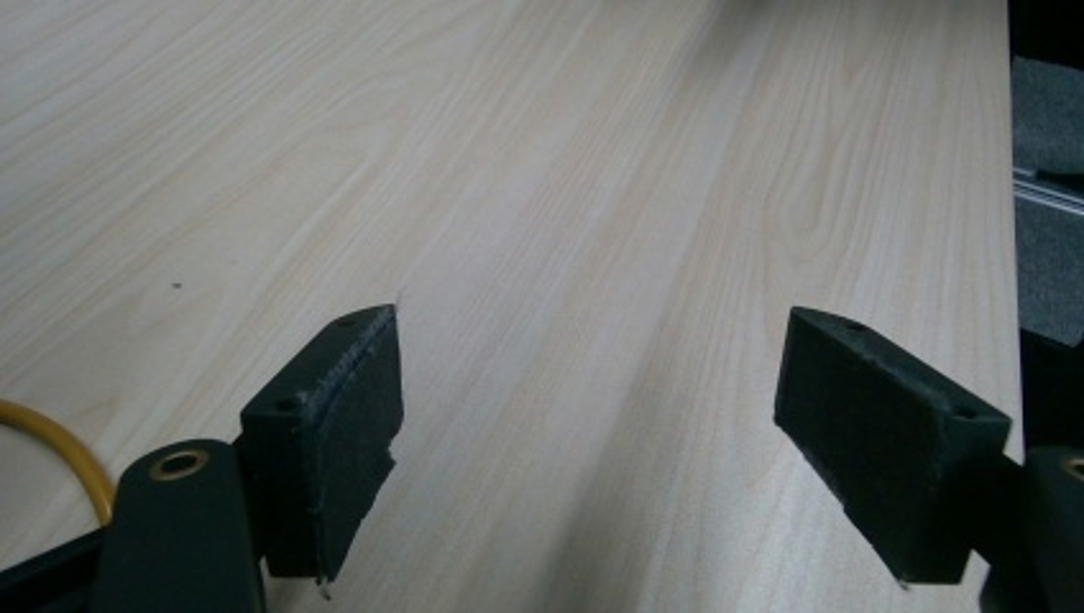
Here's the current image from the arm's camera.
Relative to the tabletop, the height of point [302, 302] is 0 millimeters.
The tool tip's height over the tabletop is 48 millimeters.
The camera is 147 millimeters above the tabletop.
